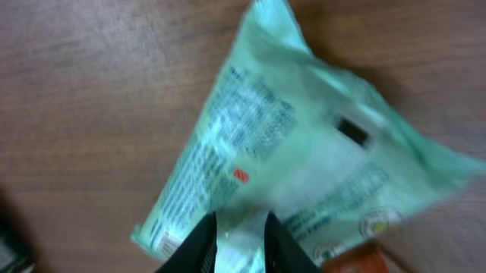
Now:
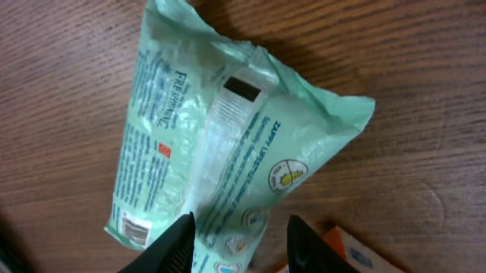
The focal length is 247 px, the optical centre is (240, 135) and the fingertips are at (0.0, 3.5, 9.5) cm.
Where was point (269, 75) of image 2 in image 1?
[376, 117]
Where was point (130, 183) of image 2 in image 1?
[183, 204]
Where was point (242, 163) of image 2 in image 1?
[335, 203]
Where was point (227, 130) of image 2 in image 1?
[329, 172]
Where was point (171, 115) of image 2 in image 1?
[264, 147]
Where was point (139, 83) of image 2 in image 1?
[226, 104]
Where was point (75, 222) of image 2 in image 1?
[94, 218]
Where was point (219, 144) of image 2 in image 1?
[315, 183]
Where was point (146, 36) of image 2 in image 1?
[246, 53]
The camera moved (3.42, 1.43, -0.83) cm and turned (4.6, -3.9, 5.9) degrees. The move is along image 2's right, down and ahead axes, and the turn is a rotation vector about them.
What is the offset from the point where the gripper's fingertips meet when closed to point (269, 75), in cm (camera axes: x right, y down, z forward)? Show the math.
In image 1: (376, 117)
Lens distortion: small
Without the rotation = (376, 117) rotated by (-4.6, 3.9, -5.9) degrees = (396, 121)
Disparity in x = 396 - 269 = 127 px
Pixels from centre = 396 - 240 = 156 px
Depth = (focal length * move right - pixels from centre * move ahead) / disparity = (247 * 3.42 - 156 * (-0.83)) / 127 = (844.74 - (-129.48)) / 127 = 974.22 / 127 = 7.7 cm
Right of the camera = (x - centre x) * depth / focal length = (269 - 240) * 7.7 / 247 = 0.9 cm
Down from the camera = (y - centre y) * depth / focal length = (75 - 135) * 7.7 / 247 = -1.9 cm
Offset = (right, down, depth) - fingertips = (0.9, -1.9, 7.7) - (0.0, 3.5, 9.5) = (0.9, -5.4, -1.8) cm
Between the fingers? no
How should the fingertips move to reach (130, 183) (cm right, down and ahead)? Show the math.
In image 1: (183, 204)
Lens distortion: small
Without the rotation = (183, 204) rotated by (-4.6, 3.9, -5.9) degrees = (208, 230)
Disparity in x = 208 - 130 = 78 px
Pixels from centre = 208 - 240 = -32 px
Depth = (focal length * move right - pixels from centre * move ahead) / disparity = (247 * 3.42 - (-32) * (-0.83)) / 78 = (844.74 - 26.56) / 78 = 818.18 / 78 = 10.5 cm
Right of the camera = (x - centre x) * depth / focal length = (130 - 240) * 10.5 / 247 = -4.7 cm
Down from the camera = (y - centre y) * depth / focal length = (183 - 135) * 10.5 / 247 = 2.0 cm
Offset = (right, down, depth) - fingertips = (-4.7, 2.0, 10.5) - (0.0, 3.5, 9.5) = (-4.7, -1.5, 1.0) cm
Between the fingers? maybe
